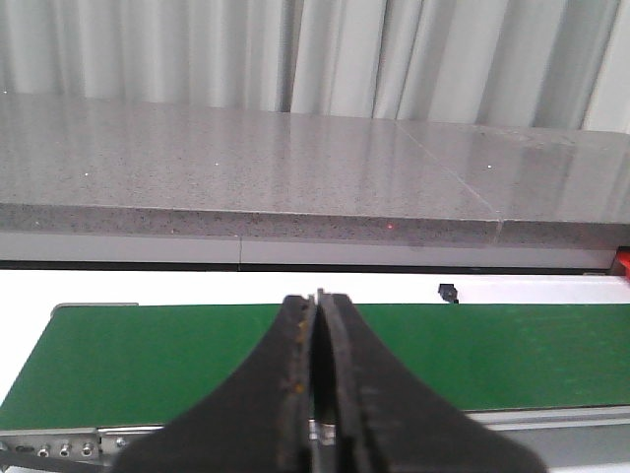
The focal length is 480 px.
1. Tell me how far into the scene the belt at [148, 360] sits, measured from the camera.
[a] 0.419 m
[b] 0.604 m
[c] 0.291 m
[a]
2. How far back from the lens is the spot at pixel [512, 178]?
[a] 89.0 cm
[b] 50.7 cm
[a]
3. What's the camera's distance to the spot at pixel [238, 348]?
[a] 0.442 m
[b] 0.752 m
[a]
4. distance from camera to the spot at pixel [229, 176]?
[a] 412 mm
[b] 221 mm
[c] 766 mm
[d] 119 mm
[c]
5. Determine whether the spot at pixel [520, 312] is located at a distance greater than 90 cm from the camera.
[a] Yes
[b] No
[b]
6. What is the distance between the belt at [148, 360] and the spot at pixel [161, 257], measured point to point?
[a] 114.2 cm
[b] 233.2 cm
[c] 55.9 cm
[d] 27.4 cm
[d]
